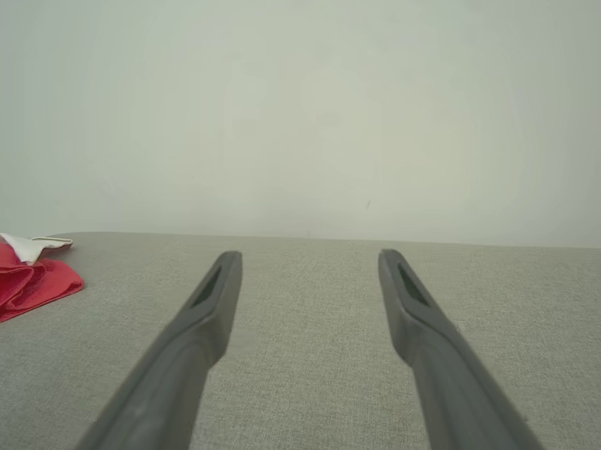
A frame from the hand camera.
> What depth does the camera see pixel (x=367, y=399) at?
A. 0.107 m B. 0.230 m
B
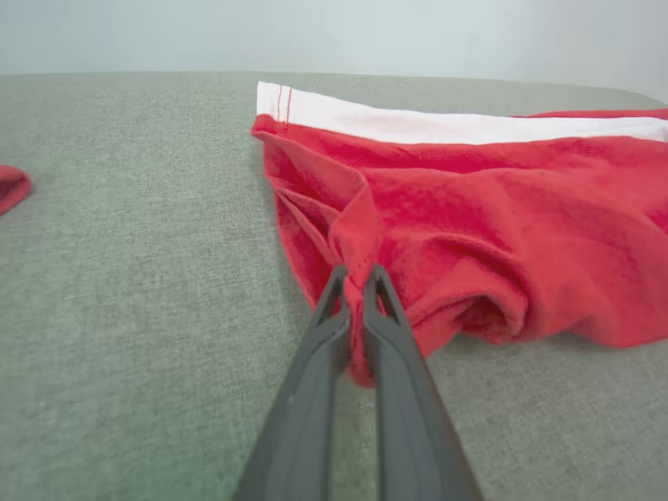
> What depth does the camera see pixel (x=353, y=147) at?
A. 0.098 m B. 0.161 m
B
